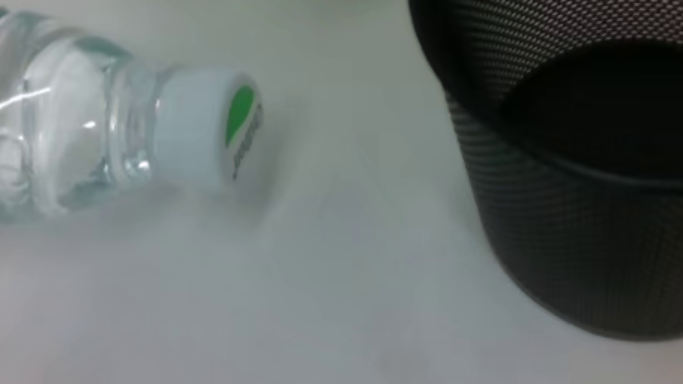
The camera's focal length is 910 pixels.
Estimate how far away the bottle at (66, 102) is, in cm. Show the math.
Physical size ≈ 5.0 cm
Opposite edges: (66, 26), (66, 212)
Size in pixels = 212 - 26 = 186 px
Depth = focal length × physical size / size in pixels = 910 × 5.0 / 186 = 24.5 cm
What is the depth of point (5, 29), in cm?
24.0
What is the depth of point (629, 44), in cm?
24.9
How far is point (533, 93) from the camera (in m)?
0.251
